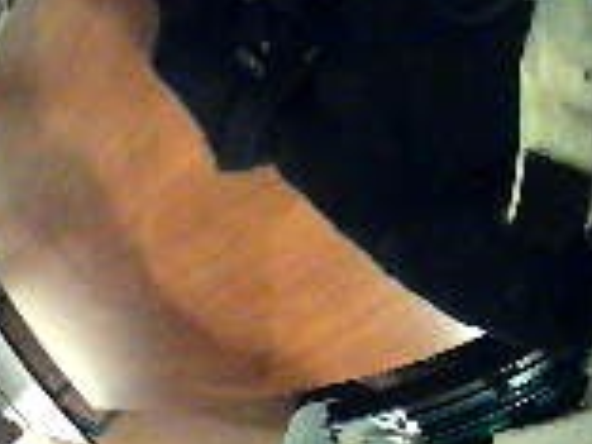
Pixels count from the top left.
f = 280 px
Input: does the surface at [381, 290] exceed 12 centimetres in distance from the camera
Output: yep
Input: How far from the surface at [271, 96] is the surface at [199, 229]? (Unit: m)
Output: 0.135 metres
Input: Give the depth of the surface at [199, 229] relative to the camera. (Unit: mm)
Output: 255 millimetres
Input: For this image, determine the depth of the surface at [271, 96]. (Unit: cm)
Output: 19.6 centimetres
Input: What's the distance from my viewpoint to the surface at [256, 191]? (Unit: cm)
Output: 23.7 centimetres
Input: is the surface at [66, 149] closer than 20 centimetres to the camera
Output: nope
